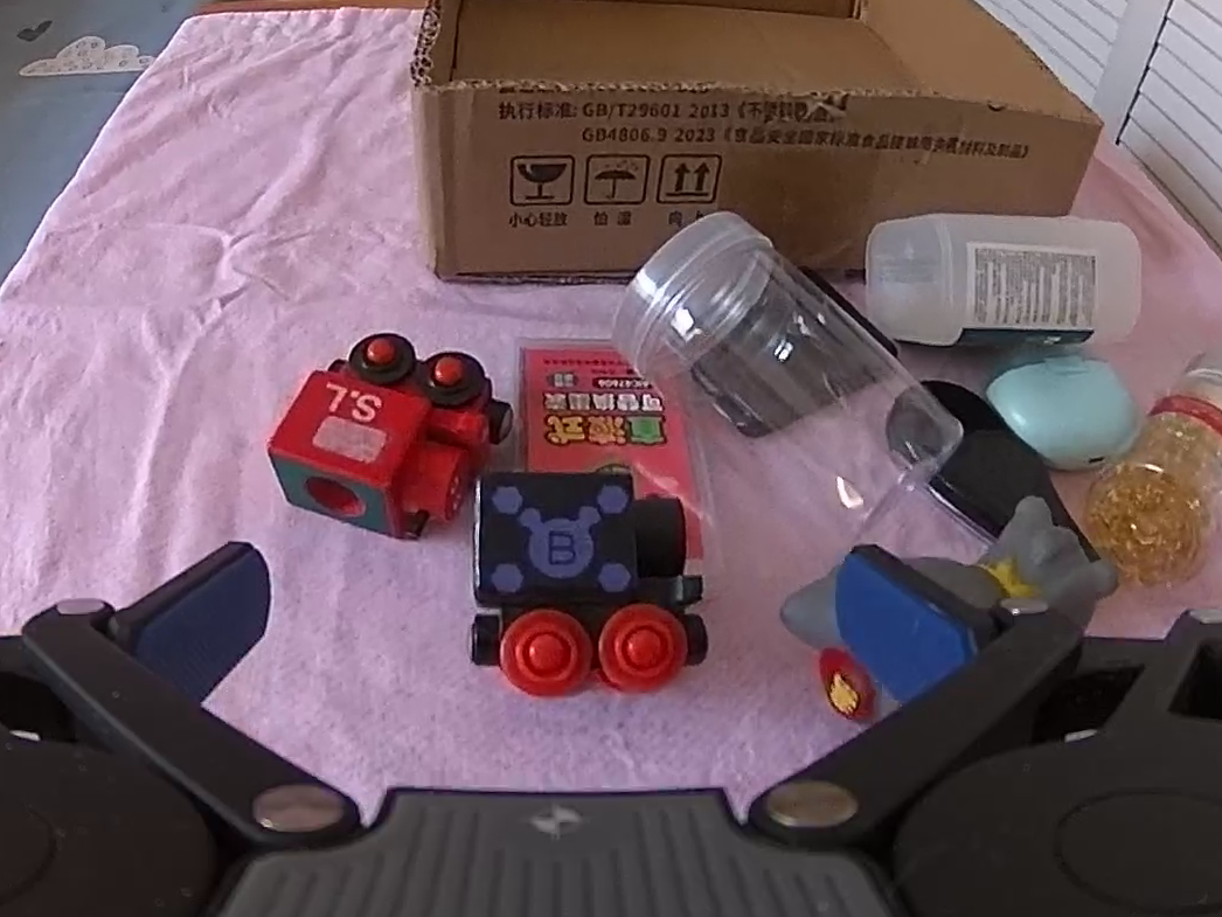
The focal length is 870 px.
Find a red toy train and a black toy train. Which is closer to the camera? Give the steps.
Red toy train: pixel (386, 438), depth ≈ 21.8 cm
Black toy train: pixel (587, 591), depth ≈ 18.3 cm
Depths: 18.3 < 21.8
Closer to the camera: black toy train
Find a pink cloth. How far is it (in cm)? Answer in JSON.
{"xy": [236, 228], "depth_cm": 32.1}
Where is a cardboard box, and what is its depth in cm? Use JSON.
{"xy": [813, 111], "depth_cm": 26.5}
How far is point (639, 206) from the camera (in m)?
0.29
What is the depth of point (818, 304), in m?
0.23
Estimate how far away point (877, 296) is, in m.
0.29
